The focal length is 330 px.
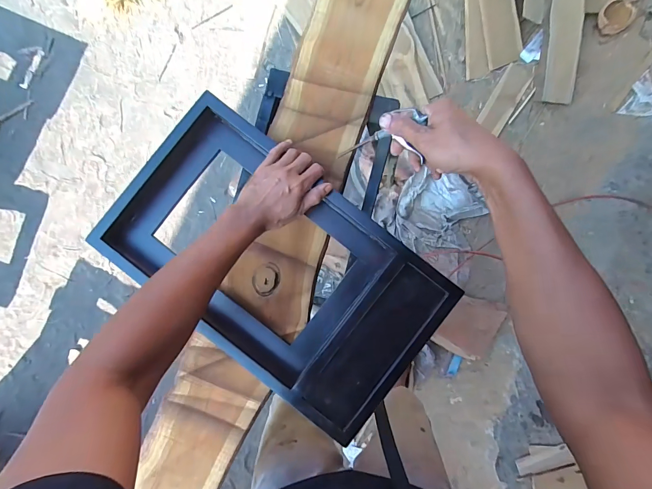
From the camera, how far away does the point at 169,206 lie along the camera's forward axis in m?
0.560

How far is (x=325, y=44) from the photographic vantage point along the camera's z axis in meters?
0.583

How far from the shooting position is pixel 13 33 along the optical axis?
1.348 metres

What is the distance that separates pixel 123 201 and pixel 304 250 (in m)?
0.297

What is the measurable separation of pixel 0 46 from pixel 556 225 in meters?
2.016

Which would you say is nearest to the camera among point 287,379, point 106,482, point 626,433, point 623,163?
point 106,482

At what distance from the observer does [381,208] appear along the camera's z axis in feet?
4.379

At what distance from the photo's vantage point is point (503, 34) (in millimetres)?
1281

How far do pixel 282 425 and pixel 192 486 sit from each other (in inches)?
7.66

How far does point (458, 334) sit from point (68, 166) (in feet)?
5.573

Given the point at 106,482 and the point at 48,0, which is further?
the point at 48,0

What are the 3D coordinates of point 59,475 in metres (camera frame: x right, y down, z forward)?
(-0.173, 0.150, 0.216)

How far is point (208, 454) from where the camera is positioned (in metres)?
0.564

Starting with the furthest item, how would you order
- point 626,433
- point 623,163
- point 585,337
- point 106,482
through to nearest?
1. point 623,163
2. point 585,337
3. point 626,433
4. point 106,482

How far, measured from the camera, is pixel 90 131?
1.363 meters

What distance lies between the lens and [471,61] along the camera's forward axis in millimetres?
1326

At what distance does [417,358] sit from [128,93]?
158.5 cm

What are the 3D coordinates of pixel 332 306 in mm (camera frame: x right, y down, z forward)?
(11, 106, 562)

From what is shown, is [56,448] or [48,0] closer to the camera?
[56,448]

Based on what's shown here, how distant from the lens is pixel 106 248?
21.03 inches

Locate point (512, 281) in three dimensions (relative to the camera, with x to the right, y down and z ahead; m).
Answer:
(0.198, 0.039, 0.354)

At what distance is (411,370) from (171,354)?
3.640 feet

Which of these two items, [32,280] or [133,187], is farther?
[32,280]
